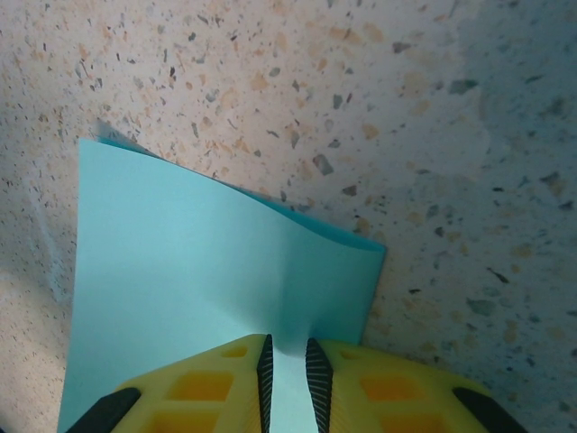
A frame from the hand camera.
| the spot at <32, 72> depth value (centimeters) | 12 |
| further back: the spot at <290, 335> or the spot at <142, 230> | spot at <142, 230> |
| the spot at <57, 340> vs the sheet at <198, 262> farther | spot at <57, 340> |
